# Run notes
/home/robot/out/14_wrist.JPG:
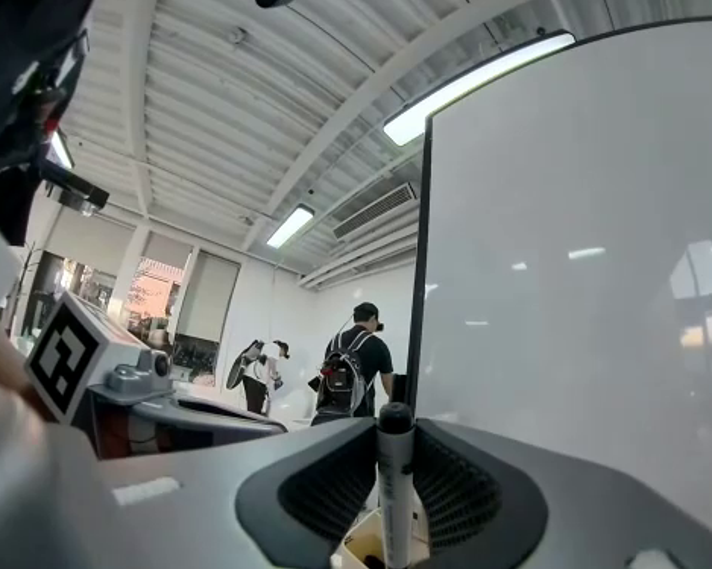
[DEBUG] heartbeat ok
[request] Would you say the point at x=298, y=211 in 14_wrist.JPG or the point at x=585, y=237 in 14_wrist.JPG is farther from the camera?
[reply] the point at x=298, y=211 in 14_wrist.JPG
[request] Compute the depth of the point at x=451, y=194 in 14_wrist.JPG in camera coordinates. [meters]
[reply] 0.32 m
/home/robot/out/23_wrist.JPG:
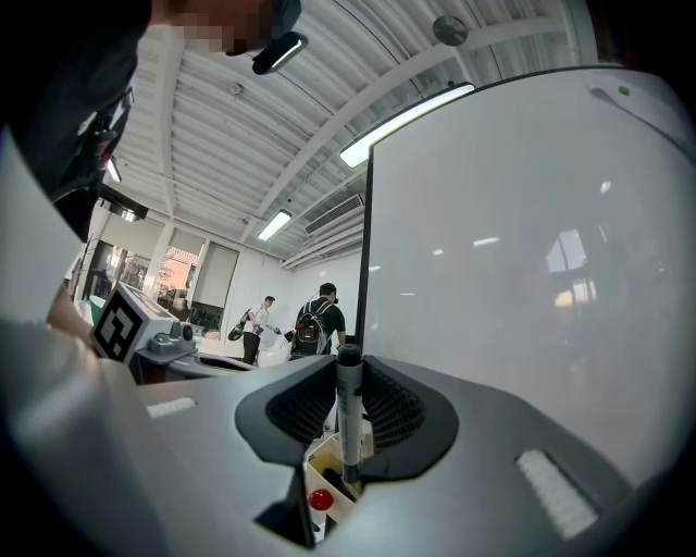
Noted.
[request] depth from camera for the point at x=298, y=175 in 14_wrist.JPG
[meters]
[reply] 2.14 m
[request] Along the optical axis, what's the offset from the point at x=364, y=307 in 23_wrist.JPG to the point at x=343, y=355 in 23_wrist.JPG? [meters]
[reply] -0.21 m
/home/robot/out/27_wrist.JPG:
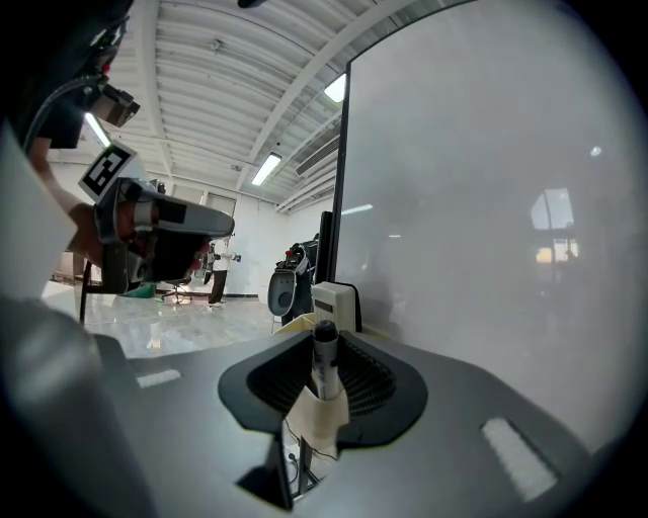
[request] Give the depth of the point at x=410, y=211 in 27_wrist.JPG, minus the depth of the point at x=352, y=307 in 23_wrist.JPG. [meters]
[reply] -2.56 m
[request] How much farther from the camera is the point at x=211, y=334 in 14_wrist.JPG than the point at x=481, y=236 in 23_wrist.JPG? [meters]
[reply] 3.76 m
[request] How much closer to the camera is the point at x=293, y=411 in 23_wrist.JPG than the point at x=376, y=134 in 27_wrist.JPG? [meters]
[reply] 0.15 m
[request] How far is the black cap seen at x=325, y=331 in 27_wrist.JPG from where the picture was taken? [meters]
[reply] 0.10 m
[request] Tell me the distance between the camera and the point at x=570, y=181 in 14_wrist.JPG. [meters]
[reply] 0.18 m
